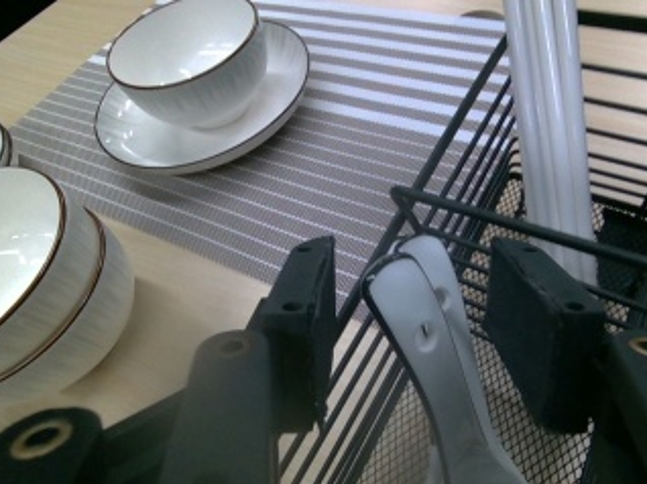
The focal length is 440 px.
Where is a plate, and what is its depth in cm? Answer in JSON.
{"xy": [163, 147], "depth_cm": 36.3}
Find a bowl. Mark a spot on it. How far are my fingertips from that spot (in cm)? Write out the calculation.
Where the fingertips would meet: at (408, 268), depth ≈ 11.2 cm
Bowl: at (186, 55), depth ≈ 36.2 cm
Forward = object depth - fingertip depth = 36.2 - 11.2 = 25.0 cm
Right of the fingertips ≈ -16.3 cm
Down from the fingertips ≈ -16.0 cm
Distance = √(forward² + right² + down²) = √(25.0² + (-16.3)² + (-16.0)²) = 33.9 cm
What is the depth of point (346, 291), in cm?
26.8
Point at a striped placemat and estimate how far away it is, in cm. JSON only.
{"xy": [397, 59], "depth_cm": 38.5}
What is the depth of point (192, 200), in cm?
33.2
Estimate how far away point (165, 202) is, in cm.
33.4
